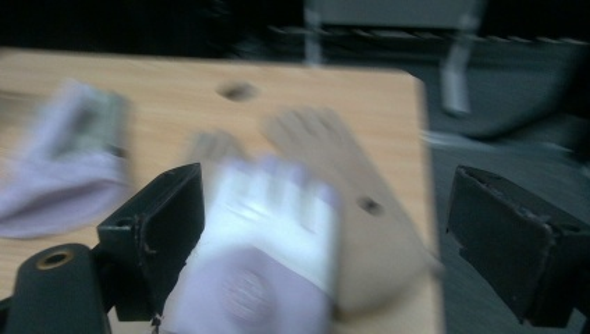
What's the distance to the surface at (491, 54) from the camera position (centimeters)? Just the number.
175.9
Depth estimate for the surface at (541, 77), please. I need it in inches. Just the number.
61.5
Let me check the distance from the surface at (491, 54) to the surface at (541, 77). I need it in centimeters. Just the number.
30.3
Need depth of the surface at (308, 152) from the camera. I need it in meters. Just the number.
0.315
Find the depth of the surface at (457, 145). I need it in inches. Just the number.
47.9
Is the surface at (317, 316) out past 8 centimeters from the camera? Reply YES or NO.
YES
